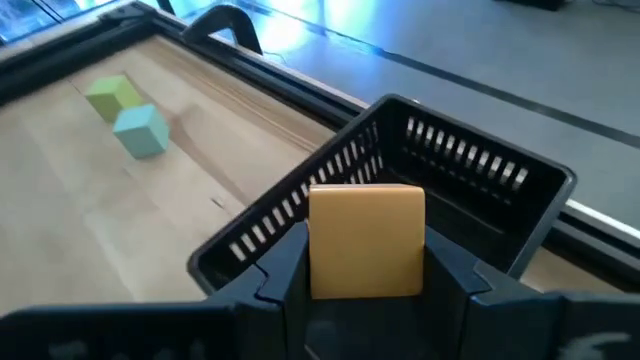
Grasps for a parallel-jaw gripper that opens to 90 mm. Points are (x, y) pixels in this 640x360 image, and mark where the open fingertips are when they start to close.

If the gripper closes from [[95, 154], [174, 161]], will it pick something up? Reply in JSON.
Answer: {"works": false, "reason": "slips"}

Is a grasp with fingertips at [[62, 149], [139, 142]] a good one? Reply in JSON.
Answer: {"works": false, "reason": "finger_hits_object"}

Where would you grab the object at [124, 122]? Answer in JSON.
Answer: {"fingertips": [[106, 141], [185, 142]]}

